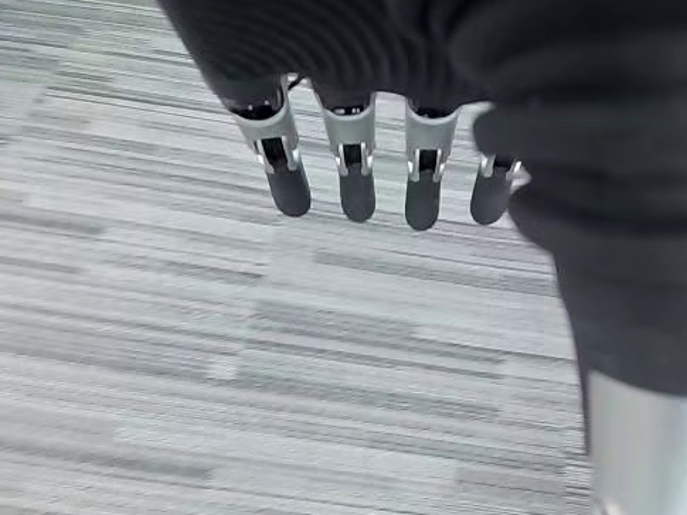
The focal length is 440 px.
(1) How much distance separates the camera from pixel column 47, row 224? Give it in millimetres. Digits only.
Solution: 622
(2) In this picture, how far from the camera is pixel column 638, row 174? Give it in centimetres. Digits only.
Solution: 5.1
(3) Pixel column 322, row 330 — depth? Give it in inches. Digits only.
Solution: 22.1
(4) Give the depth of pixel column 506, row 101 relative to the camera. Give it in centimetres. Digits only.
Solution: 6.2
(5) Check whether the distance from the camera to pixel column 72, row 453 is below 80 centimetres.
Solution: Yes
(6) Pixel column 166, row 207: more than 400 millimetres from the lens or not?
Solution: Yes
